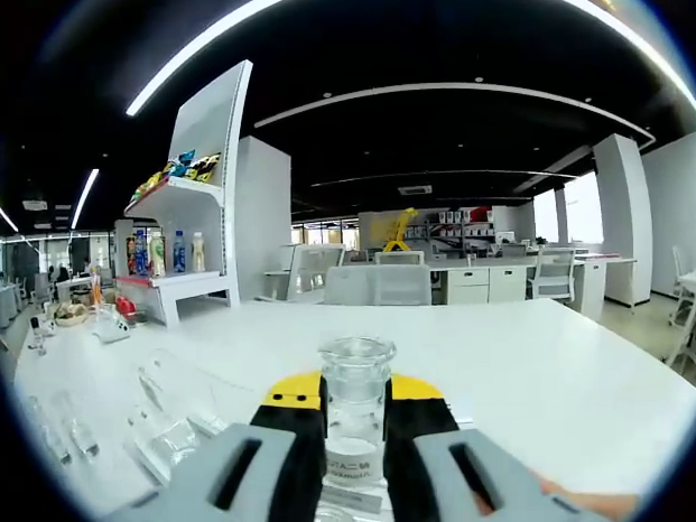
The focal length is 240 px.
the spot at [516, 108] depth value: 205 cm
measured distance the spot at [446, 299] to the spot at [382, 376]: 221 cm
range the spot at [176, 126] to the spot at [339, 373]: 188 cm
